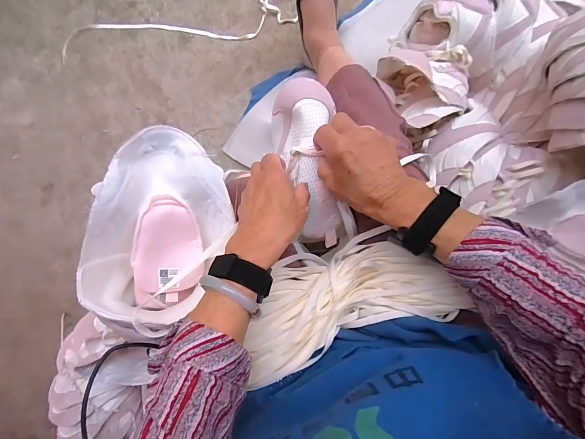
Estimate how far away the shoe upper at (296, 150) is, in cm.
42.1
